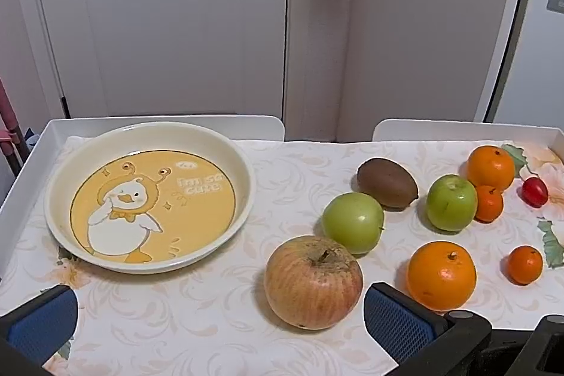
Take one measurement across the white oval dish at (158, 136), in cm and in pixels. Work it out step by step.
Physical span ≈ 19.9 cm
Edge pixels: (45, 215), (254, 181)
Span in pixels = sqrt((254 - 45)^2 + (215 - 181)^2) = 212 px
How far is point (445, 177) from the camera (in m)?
0.40
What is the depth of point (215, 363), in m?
0.32
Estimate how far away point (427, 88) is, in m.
0.73
